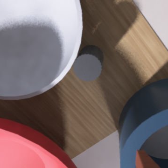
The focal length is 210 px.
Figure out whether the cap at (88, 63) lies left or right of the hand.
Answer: right
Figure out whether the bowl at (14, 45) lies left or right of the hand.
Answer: left
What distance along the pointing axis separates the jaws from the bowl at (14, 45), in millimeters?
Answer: 88 millimeters
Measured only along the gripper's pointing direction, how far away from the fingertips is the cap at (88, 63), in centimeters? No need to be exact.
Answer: 6 centimeters
